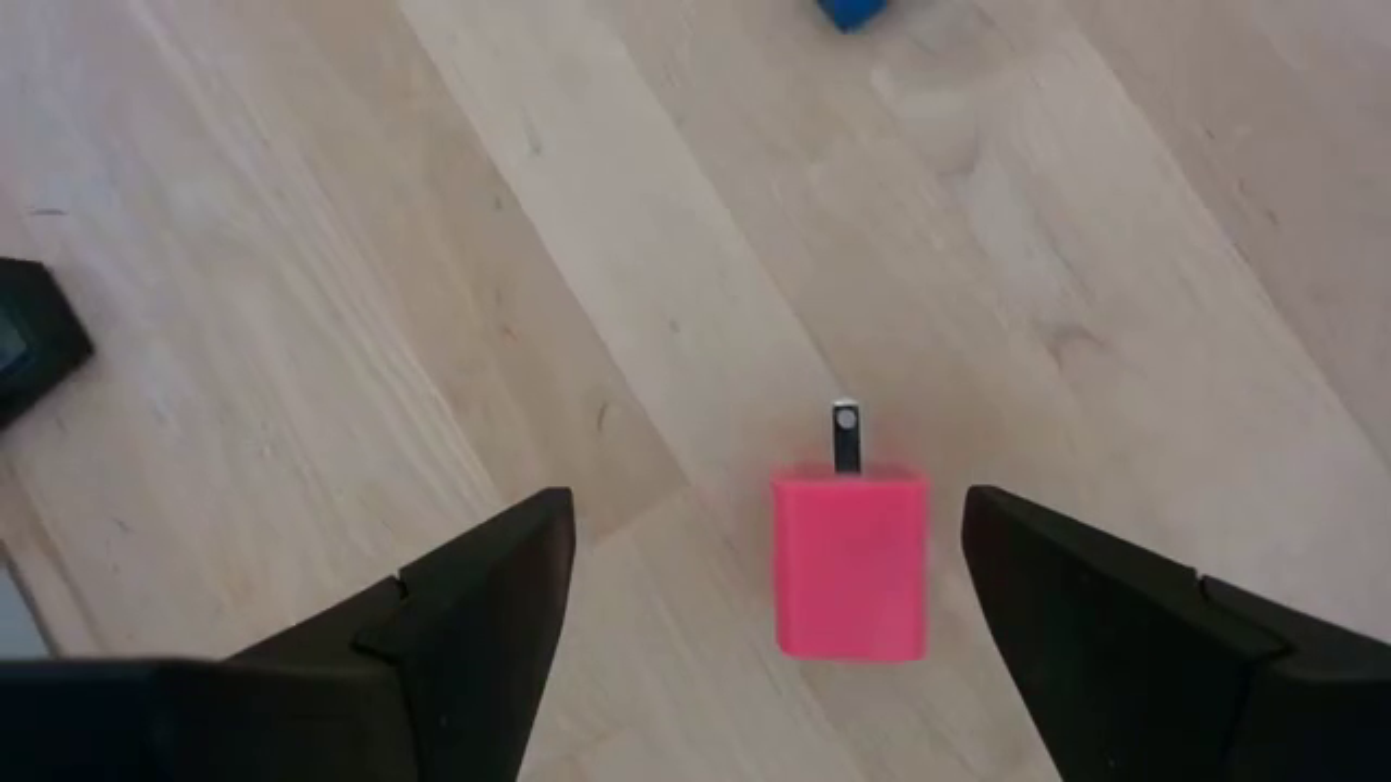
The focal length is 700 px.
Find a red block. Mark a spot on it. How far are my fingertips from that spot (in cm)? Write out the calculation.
Where the fingertips would meet: at (766, 513), depth ≈ 10.9 cm
Red block: at (850, 568), depth ≈ 14.5 cm
Ahead = object depth - fingertip depth = 14.5 - 10.9 = 3.6 cm
Right of the fingertips ≈ 2.1 cm
Down from the fingertips ≈ 1.8 cm
Straight-line distance = √(ahead² + right² + down²) = √(3.6² + 2.1² + 1.8²) = 4.5 cm
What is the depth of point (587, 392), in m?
0.193
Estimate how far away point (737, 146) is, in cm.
18.5
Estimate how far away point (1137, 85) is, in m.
0.167
